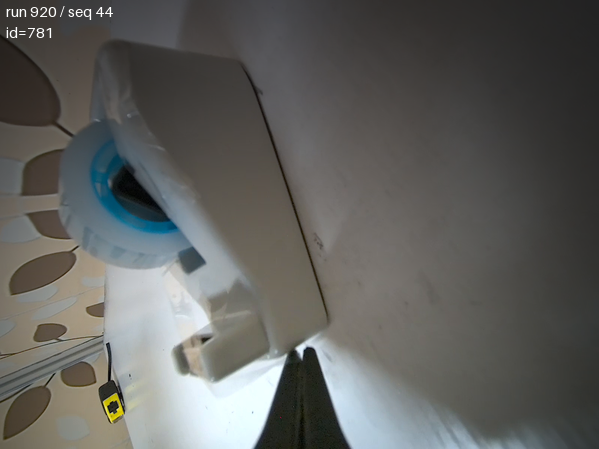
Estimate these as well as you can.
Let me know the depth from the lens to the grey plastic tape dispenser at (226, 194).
0.085 m
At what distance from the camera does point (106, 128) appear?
0.083 m
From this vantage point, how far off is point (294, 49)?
0.089 m
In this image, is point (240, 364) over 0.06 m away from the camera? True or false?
True
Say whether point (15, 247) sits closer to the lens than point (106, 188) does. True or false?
False
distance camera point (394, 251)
0.078 m
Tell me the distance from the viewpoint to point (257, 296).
0.085 m
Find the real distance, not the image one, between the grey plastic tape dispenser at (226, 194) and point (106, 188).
0.038 m
